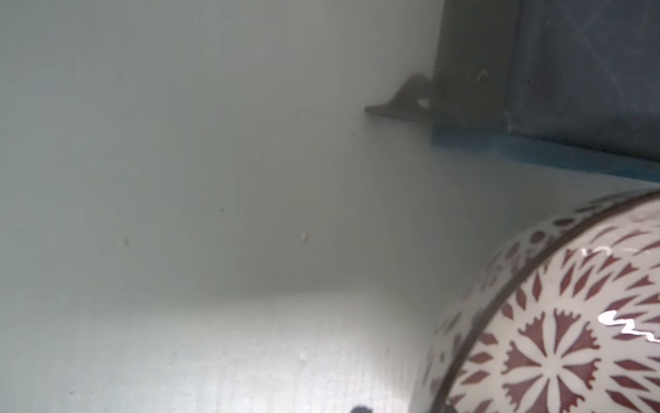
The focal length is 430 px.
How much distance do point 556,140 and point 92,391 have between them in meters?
0.131

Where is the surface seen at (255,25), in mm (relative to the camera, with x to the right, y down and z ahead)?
(-19, -45, 114)

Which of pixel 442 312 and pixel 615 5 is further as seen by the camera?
pixel 442 312

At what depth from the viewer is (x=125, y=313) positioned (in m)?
0.124

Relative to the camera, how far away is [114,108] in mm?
115

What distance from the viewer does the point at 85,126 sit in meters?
0.116

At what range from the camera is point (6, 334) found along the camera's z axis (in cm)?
12.3

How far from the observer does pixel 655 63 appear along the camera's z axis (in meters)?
0.079

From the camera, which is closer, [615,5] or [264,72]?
[615,5]

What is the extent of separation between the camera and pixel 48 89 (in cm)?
11.4

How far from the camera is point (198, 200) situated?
0.121m

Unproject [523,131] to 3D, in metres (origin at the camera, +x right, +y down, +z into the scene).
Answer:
(0.039, -0.014, 0.080)

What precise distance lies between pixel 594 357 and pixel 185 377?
0.122m

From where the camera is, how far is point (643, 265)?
0.112 meters

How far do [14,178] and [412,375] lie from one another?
11.8 cm

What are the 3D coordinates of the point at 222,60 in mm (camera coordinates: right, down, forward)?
(-27, -36, 115)

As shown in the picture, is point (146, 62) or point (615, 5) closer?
point (615, 5)

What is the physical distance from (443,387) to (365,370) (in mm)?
54

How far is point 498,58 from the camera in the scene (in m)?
0.080

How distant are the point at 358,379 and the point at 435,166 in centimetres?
6.5

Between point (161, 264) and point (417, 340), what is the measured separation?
0.251ft
